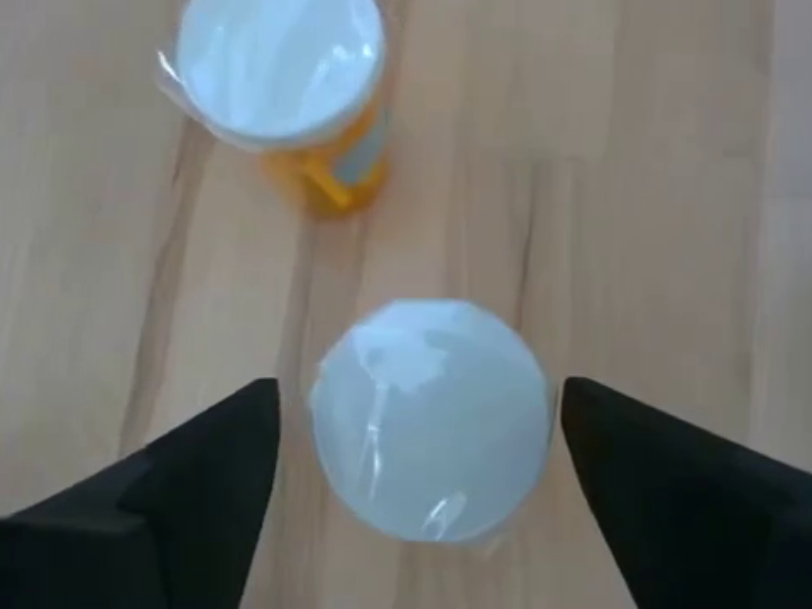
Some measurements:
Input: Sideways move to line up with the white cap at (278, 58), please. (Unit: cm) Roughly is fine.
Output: left: 3
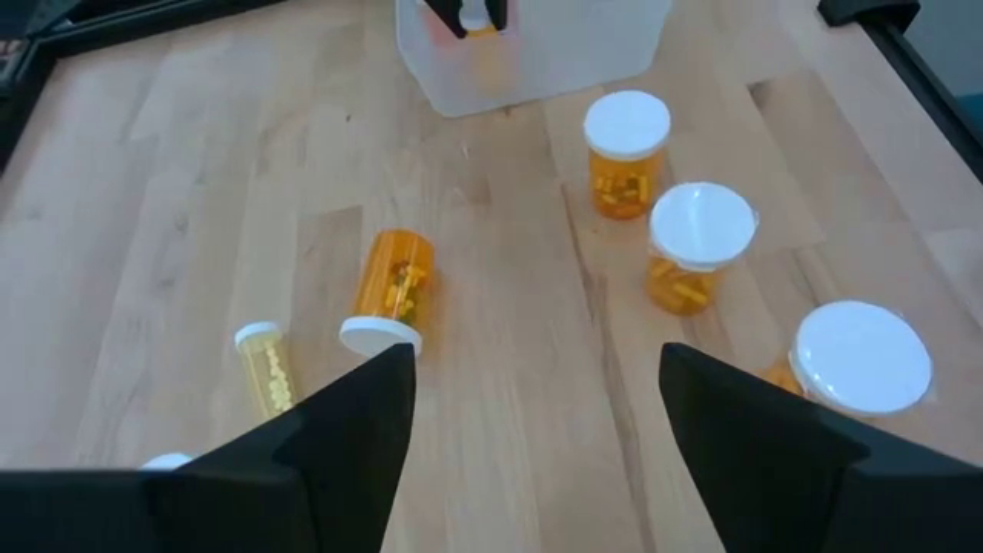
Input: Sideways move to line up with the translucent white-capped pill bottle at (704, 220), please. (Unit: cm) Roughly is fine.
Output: right: 8
